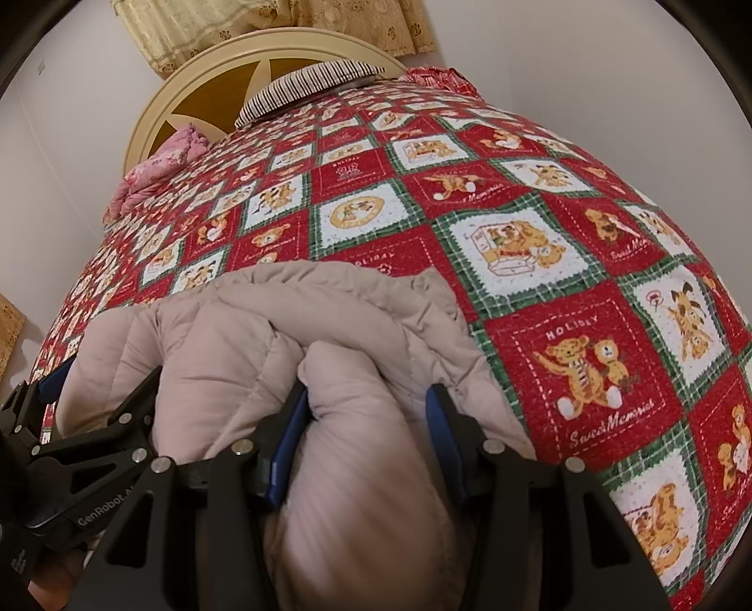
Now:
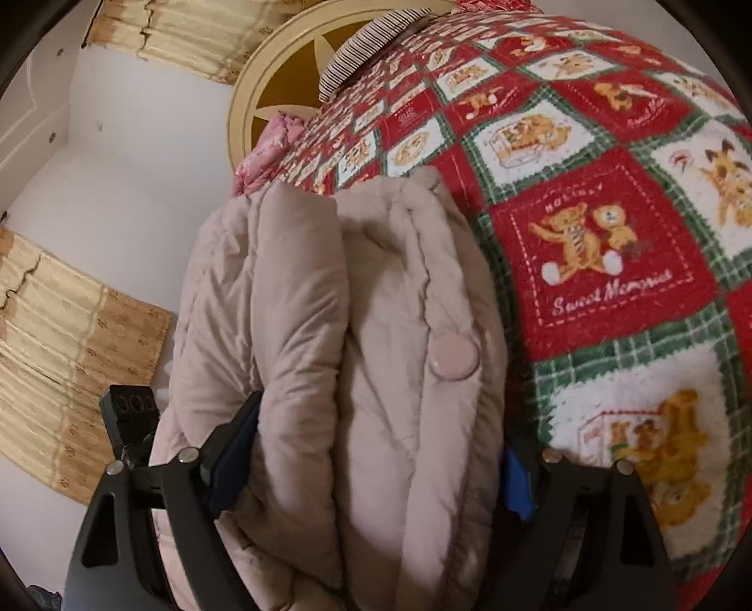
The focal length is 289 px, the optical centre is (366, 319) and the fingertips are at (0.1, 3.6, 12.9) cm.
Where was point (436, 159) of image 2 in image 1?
[396, 234]
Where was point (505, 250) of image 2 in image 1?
[511, 377]
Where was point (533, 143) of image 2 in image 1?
[523, 253]
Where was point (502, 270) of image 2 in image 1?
[508, 398]
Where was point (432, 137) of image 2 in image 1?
[389, 207]
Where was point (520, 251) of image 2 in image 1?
[534, 383]
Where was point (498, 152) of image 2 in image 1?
[483, 253]
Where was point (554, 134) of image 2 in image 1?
[547, 250]
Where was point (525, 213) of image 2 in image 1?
[527, 337]
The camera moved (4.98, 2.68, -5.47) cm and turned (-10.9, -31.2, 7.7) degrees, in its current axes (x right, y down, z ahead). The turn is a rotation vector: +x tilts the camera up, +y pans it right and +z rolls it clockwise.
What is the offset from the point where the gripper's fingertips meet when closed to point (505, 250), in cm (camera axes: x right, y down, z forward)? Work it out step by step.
Match in image 1: (511, 377)
Lens distortion: significant, but it mostly cancels in the depth
Corrected for the turn = (511, 377) rotated by (10.9, 31.2, -7.7) degrees = (826, 291)
Parallax in x = 826 − 505 = 321 px
Pixels from centre = 826 − 366 = 460 px
Depth = (focal length × move right − pixels from centre × move ahead) ÷ parallax = (289 × 4.98 − 460 × (-5.47)) ÷ 321 = (1439.22 − (-2516.2)) ÷ 321 = 3955.42 ÷ 321 = 12.3 cm
Right of the camera ≈ 6.6 cm
Down from the camera ≈ -3.3 cm
Offset = (right, down, depth) − fingertips = (6.6, -3.3, 12.3) − (0.1, 3.6, 12.9) = (6.5, -6.9, -0.6) cm
If I closed now, would that point be between the fingertips? no
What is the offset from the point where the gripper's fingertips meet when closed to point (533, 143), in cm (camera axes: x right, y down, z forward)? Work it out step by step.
Match in image 1: (523, 253)
Lens distortion: significant, but it mostly cancels in the depth
Corrected for the turn = (523, 253) rotated by (10.9, 31.2, -7.7) degrees = (878, 53)
Parallax in x = 878 − 533 = 345 px
Pixels from centre = 878 − 366 = 512 px
Depth = (focal length × move right − pixels from centre × move ahead) ÷ parallax = (289 × 4.98 − 512 × (-5.47)) ÷ 345 = (1439.22 − (-2800.64)) ÷ 345 = 4239.86 ÷ 345 = 12.3 cm
Right of the camera ≈ 9.7 cm
Down from the camera ≈ -10.2 cm
Offset = (right, down, depth) − fingertips = (9.7, -10.2, 12.3) − (0.1, 3.6, 12.9) = (9.6, -13.8, -0.6) cm
If I closed now, would that point be between the fingertips? no
